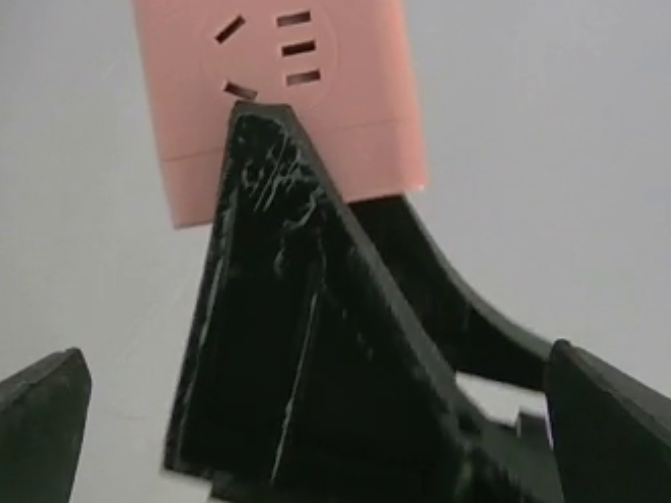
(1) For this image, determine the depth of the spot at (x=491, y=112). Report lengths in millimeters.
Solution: Depth: 822 millimeters.
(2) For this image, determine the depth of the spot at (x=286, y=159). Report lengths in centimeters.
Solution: Depth: 16.7 centimeters.
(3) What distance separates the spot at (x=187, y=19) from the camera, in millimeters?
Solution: That's 176 millimeters.
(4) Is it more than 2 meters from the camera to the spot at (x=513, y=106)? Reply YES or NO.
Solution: NO
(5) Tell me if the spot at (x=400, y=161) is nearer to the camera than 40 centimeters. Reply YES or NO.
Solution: YES
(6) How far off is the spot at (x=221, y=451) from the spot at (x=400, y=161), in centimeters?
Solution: Around 7.5 centimeters.
